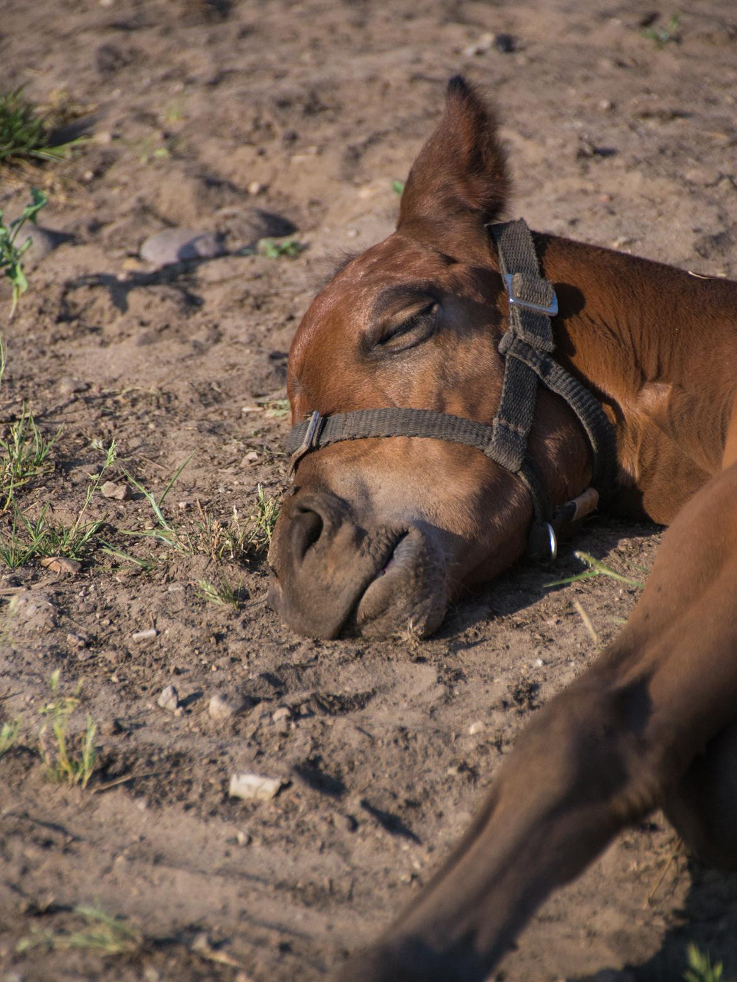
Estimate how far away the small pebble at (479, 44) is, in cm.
1522.7
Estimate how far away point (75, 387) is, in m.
9.000
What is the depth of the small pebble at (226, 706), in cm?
498.4
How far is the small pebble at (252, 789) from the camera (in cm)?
440.6
